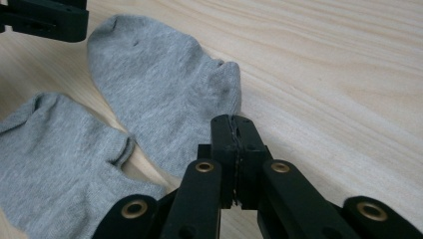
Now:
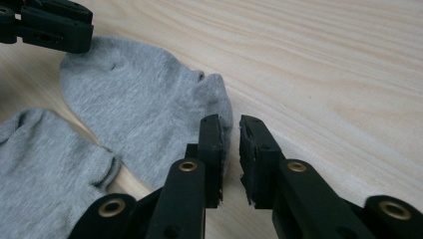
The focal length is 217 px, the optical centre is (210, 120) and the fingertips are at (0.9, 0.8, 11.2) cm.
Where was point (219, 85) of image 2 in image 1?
[234, 73]
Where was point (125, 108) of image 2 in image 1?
[143, 88]
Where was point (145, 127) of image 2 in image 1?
[159, 110]
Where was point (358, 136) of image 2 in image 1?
[368, 117]
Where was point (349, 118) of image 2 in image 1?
[359, 99]
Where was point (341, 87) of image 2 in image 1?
[352, 69]
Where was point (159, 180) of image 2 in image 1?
[166, 162]
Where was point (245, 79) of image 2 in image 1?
[256, 62]
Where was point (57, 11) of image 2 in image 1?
out of view
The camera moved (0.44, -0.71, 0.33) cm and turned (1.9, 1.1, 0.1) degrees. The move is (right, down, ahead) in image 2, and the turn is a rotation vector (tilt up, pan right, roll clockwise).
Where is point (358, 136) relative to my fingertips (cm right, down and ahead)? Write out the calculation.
Match in image 1: (368, 117)
Lens distortion: small
Corrected for the turn = (368, 117) rotated by (-1.9, -1.1, -0.1) degrees = (362, 124)
Parallax in y = 124 - 136 = -12 px
Pixels from centre = 124 - 120 = 4 px
Depth = (focal length * move down - pixels from centre * move ahead) / parallax = (217 * (-0.71) - 4 * 0.33) / (-12) = (-154.07 - 1.32) / (-12) = -155.39 / (-12) = 12.9 cm
Right of the camera = (x - centre x) * depth / focal length = (358 - 210) * 12.9 / 217 = 8.8 cm
Down from the camera = (y - centre y) * depth / focal length = (136 - 120) * 12.9 / 217 = 1.0 cm
From the fingertips = (right, down, depth) - fingertips = (8.8, 1.0, 12.9) - (0.9, 0.8, 11.2) = (7.9, 0.2, 1.7) cm
Between the fingers? no
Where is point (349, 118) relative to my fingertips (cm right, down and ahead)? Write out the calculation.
Match in image 1: (359, 99)
Lens distortion: small
Corrected for the turn = (359, 99) rotated by (-1.9, -1.1, -0.1) degrees = (353, 106)
Parallax in y = 106 - 118 = -12 px
Pixels from centre = 106 - 120 = -14 px
Depth = (focal length * move down - pixels from centre * move ahead) / parallax = (217 * (-0.71) - (-14) * 0.33) / (-12) = (-154.07 - (-4.62)) / (-12) = -149.45 / (-12) = 12.5 cm
Right of the camera = (x - centre x) * depth / focal length = (349 - 210) * 12.5 / 217 = 8.0 cm
Down from the camera = (y - centre y) * depth / focal length = (118 - 120) * 12.5 / 217 = -0.1 cm
From the fingertips = (right, down, depth) - fingertips = (8.0, -0.1, 12.5) - (0.9, 0.8, 11.2) = (7.1, -0.9, 1.3) cm
Between the fingers? no
